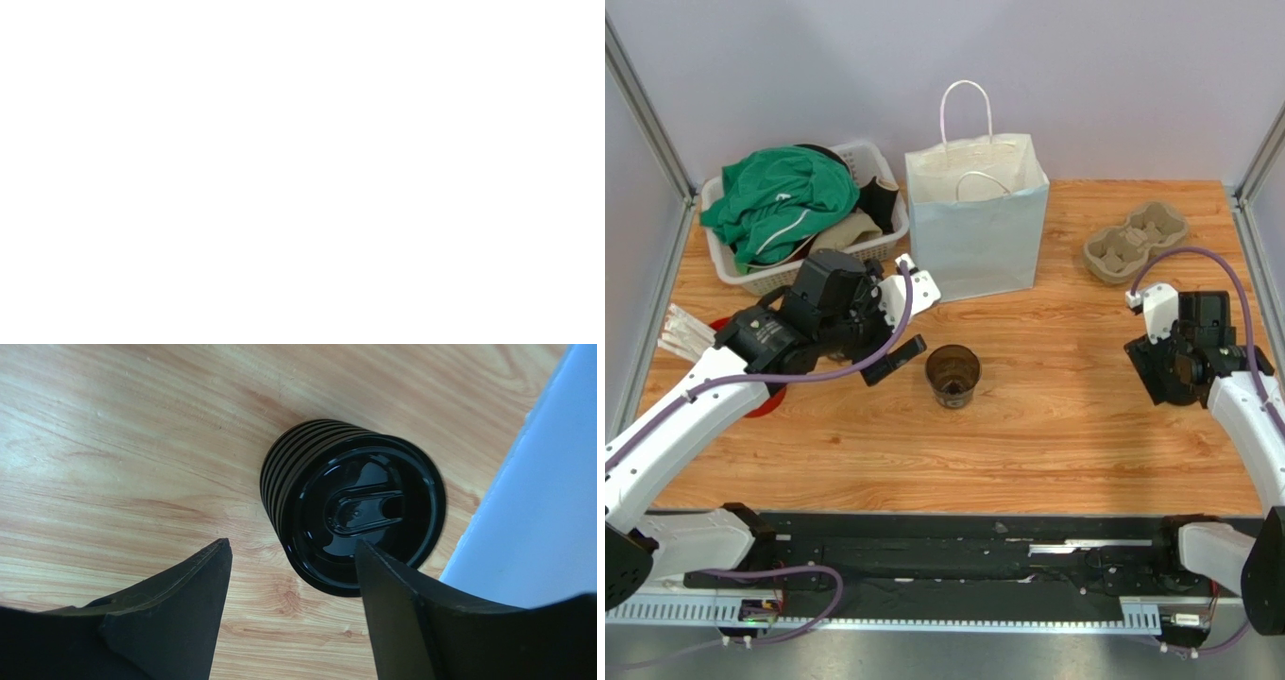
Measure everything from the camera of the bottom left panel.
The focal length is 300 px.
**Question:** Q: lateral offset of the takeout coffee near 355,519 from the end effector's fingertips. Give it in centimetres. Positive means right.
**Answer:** 3.5

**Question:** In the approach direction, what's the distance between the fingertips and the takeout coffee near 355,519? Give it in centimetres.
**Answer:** 2.4

